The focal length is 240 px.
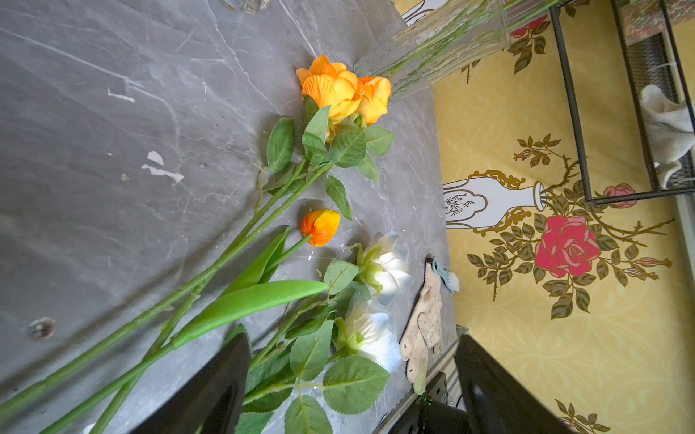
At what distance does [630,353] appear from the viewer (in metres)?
0.465

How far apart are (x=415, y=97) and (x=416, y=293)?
0.406 metres

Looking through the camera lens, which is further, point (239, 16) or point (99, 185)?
point (239, 16)

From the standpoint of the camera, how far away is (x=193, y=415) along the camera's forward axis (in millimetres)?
67

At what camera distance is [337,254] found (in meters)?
0.296

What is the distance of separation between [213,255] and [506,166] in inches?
26.61

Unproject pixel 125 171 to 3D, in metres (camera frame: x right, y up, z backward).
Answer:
(-0.142, 0.023, -0.153)

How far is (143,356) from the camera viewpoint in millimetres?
150

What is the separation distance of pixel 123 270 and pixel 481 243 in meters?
0.692

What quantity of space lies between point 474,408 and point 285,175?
20.8 centimetres

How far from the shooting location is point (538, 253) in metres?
0.564

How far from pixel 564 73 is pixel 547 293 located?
43.7cm

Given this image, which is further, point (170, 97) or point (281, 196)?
point (281, 196)

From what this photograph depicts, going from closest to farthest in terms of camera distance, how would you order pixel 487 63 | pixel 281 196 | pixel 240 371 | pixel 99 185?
pixel 240 371, pixel 99 185, pixel 281 196, pixel 487 63

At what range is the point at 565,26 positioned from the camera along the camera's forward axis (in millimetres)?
561

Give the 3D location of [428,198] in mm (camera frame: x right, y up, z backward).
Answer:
(180, 27, -549)

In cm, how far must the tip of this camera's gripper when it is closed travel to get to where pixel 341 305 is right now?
18.0

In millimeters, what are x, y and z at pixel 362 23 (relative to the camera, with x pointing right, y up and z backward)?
(23, 300, -414)

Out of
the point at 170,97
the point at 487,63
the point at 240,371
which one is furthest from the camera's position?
the point at 487,63

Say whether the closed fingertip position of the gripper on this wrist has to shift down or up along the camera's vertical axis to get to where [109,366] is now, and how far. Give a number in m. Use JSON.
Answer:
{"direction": "down", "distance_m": 0.033}

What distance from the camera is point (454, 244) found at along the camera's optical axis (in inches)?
26.69

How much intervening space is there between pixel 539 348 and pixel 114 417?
724 millimetres

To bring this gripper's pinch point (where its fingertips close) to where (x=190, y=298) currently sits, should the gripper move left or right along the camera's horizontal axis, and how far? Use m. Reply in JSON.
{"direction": "left", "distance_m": 0.106}

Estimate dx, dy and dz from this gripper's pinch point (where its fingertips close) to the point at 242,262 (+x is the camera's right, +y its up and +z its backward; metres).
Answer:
(-0.090, 0.010, -0.109)

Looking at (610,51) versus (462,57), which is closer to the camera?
(462,57)

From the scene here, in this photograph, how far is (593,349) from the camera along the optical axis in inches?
19.53

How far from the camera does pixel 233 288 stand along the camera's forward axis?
0.179 meters
